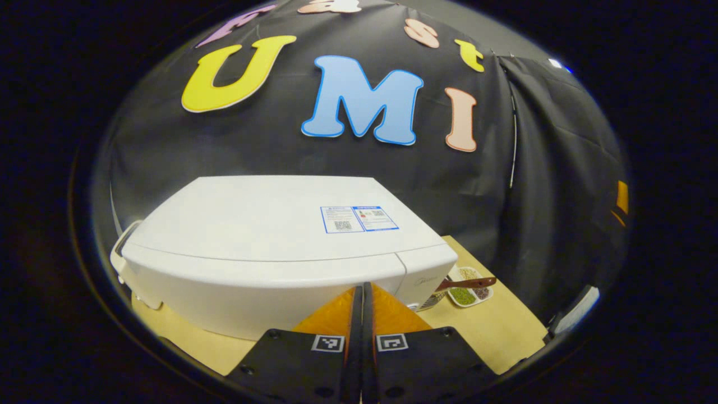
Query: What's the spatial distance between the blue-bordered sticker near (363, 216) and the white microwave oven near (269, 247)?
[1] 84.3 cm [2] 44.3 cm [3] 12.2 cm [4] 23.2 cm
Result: 3
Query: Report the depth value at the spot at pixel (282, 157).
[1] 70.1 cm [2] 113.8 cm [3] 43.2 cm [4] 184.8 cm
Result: 3
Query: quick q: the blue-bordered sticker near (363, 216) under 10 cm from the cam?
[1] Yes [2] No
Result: 2
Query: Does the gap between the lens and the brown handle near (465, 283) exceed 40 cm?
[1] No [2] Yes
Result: 1
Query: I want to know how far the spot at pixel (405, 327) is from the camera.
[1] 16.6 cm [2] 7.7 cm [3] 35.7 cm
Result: 2
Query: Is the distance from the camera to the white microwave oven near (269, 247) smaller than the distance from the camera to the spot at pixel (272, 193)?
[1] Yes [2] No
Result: 1
